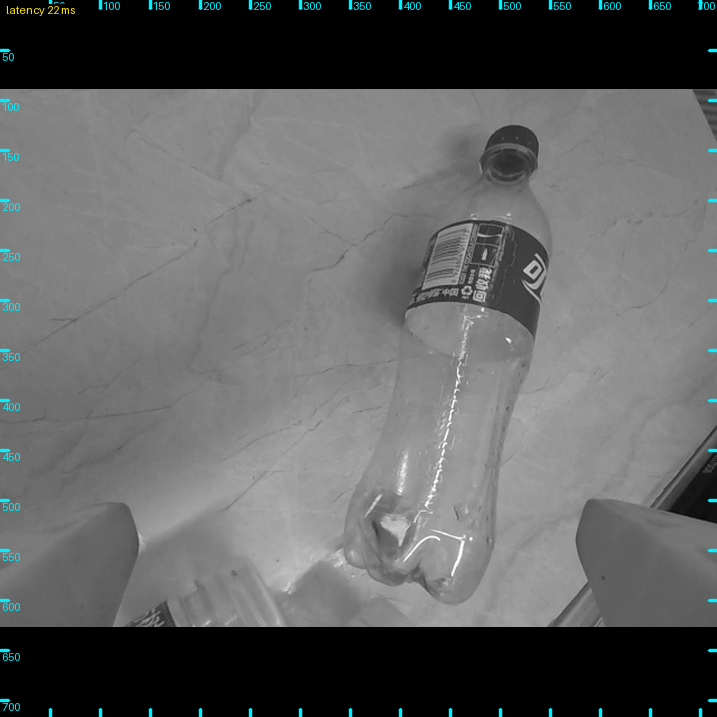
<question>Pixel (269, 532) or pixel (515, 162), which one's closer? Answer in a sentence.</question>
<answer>Pixel (269, 532) is closer.</answer>
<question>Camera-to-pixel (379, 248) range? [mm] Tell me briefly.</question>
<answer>Depth: 242 millimeters.</answer>
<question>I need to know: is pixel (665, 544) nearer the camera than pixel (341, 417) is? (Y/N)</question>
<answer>Y.</answer>
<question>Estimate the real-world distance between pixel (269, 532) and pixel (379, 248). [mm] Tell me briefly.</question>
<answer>Best guess: 154 millimeters.</answer>
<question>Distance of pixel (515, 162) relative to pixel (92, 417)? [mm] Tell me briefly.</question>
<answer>Approximately 245 millimeters.</answer>
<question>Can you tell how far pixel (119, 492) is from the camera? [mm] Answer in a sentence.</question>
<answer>It's roughly 171 millimeters from the lens.</answer>
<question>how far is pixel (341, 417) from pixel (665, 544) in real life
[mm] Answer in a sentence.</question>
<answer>It comes to 156 millimeters.</answer>
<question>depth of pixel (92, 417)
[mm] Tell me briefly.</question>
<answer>Looks like 172 millimeters.</answer>
